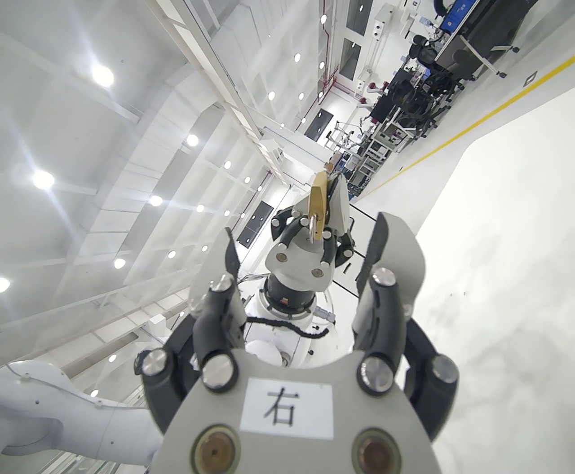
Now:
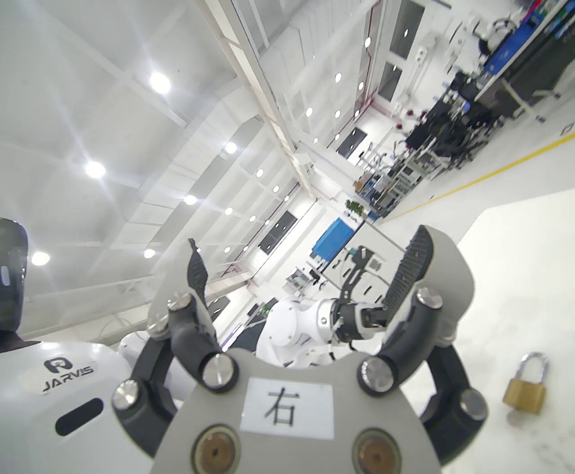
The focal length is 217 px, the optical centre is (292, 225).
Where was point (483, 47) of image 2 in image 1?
[439, 6]
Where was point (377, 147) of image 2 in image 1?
[344, 126]
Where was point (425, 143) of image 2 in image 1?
[389, 115]
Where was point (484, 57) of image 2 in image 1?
[440, 18]
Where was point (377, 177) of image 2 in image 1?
[347, 156]
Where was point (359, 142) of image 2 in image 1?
[326, 123]
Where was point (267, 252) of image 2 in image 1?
[247, 245]
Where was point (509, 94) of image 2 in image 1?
[468, 52]
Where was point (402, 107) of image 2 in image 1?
[364, 85]
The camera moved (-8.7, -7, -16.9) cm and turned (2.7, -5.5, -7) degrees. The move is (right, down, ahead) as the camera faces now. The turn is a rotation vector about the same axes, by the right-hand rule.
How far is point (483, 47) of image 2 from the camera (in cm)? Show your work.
Match in image 1: (439, 6)
Lens distortion: too large to triangulate
Depth: about 266.1 cm
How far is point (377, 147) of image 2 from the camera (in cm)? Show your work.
Match in image 1: (344, 126)
Lens distortion: small
Corrected for the turn = (344, 126) rotated by (-2.7, 5.5, 7) degrees = (377, 144)
Disparity in y = 144 - 147 = -3 px, too small to triangulate
Depth: about 627.1 cm
